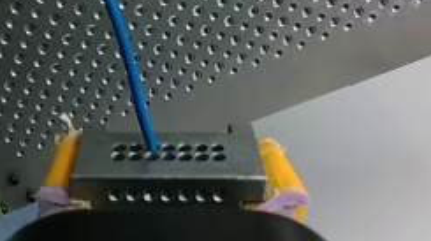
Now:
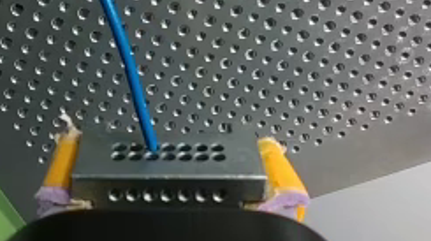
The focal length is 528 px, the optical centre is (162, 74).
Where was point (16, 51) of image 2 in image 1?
out of view
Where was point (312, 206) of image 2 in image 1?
hidden
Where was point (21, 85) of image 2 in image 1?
out of view
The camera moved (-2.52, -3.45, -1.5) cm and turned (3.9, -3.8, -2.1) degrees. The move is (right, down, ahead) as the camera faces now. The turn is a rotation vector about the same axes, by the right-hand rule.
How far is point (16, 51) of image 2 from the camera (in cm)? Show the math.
Match in image 1: out of view, so can't triangulate
Estimated depth ≈ 38.1 cm
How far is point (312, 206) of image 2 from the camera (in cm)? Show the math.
Match in image 1: hidden, so can't triangulate
Estimated depth ≈ 50.5 cm
